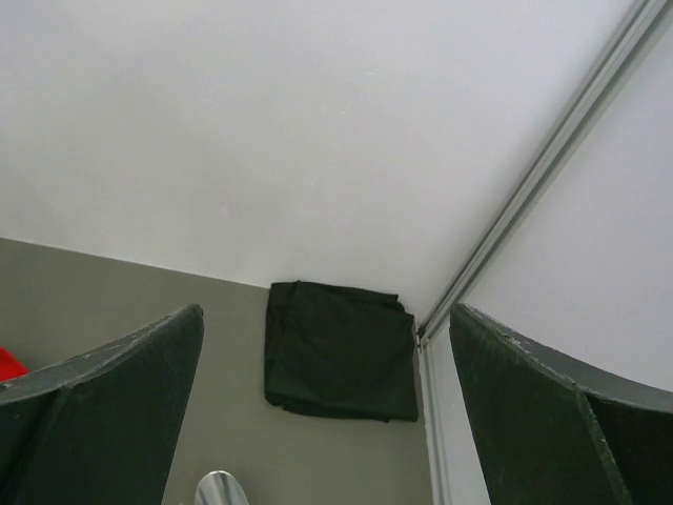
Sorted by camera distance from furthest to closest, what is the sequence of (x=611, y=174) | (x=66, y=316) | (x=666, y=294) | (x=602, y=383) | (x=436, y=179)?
(x=66, y=316)
(x=436, y=179)
(x=611, y=174)
(x=666, y=294)
(x=602, y=383)

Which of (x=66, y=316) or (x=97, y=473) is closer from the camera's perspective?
(x=97, y=473)

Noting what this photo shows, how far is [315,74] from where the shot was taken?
508mm

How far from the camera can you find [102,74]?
1.702ft

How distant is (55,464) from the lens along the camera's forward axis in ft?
0.22

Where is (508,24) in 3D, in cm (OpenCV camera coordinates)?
(19.4, -26.1, 46.0)

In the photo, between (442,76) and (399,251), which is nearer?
(442,76)

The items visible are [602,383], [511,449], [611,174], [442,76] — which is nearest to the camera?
[602,383]

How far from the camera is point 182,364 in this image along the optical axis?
0.12 metres

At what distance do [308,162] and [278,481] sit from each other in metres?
0.45

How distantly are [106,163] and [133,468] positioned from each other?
62.9 cm

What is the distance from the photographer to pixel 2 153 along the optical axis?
60.7 centimetres

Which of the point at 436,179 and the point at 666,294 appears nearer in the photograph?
the point at 666,294

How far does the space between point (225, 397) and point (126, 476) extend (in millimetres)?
580

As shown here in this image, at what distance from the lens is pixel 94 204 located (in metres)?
0.67

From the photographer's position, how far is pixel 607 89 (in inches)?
18.84

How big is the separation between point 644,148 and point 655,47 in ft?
0.38

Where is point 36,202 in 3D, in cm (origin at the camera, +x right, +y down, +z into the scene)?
(-49.4, -8.8, 67.1)

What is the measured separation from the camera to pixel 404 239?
692 mm

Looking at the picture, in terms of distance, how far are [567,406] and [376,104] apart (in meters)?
0.51

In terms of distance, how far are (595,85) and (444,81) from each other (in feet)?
0.58

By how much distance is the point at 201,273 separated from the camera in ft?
2.54

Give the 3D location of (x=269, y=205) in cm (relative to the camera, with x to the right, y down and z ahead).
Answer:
(-10.6, -8.0, 65.5)
